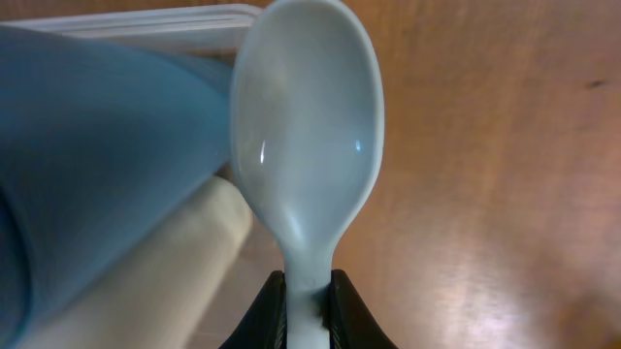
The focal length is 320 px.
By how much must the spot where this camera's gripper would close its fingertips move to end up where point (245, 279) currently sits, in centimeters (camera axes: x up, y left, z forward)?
(-6.3, 6.0, 19.6)

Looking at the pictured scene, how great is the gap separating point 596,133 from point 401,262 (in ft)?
0.505

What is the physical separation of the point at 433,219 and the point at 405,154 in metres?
0.056

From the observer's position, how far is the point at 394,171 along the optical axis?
0.225 meters

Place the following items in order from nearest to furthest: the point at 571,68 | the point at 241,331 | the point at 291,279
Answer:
the point at 241,331 → the point at 291,279 → the point at 571,68

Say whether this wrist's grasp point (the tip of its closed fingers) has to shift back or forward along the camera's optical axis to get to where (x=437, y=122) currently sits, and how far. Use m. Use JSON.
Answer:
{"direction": "forward", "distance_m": 0.112}

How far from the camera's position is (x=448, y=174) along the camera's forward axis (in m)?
0.219

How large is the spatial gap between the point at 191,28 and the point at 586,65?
0.242 meters

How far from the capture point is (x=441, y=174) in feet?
0.722

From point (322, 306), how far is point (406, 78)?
16.0 cm

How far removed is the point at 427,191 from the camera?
22.7 cm

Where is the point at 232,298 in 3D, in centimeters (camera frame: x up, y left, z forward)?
(-11.9, 7.6, 30.4)

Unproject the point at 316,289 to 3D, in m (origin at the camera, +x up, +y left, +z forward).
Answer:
(-0.032, -0.001, 0.087)

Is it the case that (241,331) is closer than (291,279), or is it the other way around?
(241,331)

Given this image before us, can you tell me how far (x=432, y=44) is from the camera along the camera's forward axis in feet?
0.624

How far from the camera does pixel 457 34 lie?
0.186 metres

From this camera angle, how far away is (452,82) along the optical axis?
196mm

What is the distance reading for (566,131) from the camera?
0.639ft

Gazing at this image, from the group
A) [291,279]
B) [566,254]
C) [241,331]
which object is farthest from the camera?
[566,254]

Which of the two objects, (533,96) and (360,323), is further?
(533,96)

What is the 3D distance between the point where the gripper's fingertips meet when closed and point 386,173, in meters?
0.147

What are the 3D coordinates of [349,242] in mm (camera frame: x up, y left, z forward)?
(-55, -31, 256)

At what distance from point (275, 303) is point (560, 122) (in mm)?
213

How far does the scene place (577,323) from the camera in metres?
0.246

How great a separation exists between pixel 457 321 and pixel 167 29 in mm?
319

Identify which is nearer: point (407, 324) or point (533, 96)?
point (533, 96)

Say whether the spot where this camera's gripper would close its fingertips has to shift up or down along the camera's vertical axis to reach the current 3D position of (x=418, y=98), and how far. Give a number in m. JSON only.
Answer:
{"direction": "up", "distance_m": 0.084}
